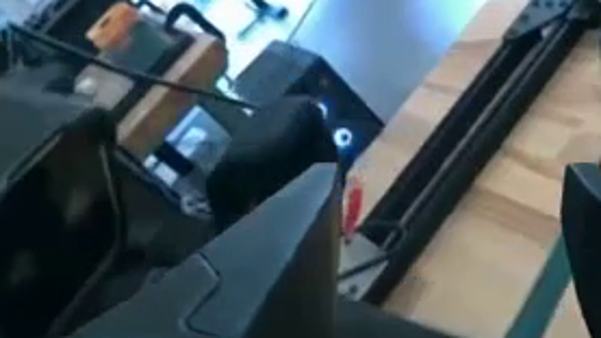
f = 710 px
* **measured depth of the spot at pixel (168, 163) (centimetres):** 153
* **the spot at pixel (359, 40) z-depth (centimetres):** 312
* **the spot at pixel (374, 27) depth value (centimetres):** 309
* **camera-to-spot at pixel (133, 20) distance (centimetres):** 181
* **nearer to lens (the spot at pixel (400, 55) / the spot at pixel (113, 269)):** spot at pixel (113, 269)
